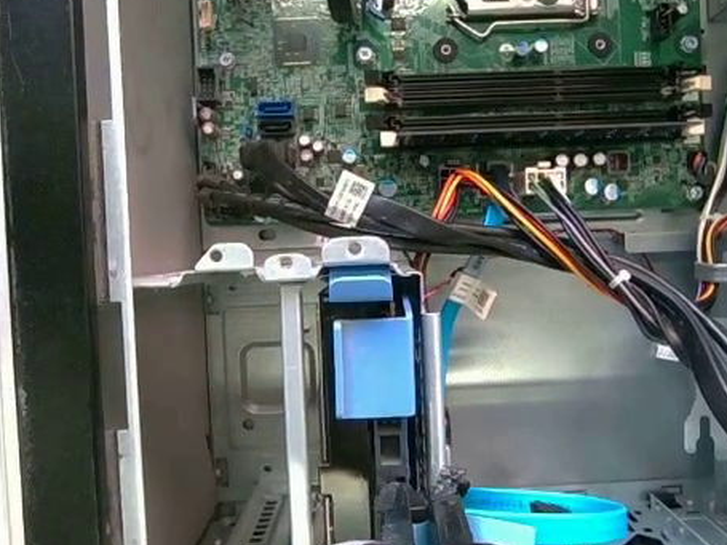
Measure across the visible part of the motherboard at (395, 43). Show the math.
Actual size ≈ 24.4 cm
Endpoints: (195, 43), (700, 43)
Size in pixels = 700 − 195 = 505 px
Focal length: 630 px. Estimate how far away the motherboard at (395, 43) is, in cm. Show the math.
Depth = focal length × actual size ÷ size in pixels = 630 × 24.4 ÷ 505 = 30.4 cm
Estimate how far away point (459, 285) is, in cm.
27.2
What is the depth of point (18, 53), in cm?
14.7
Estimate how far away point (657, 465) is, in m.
0.330
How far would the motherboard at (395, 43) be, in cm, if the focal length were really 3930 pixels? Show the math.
Depth = focal length × actual size ÷ size in pixels = 3930 × 24.4 ÷ 505 = 189.9 cm
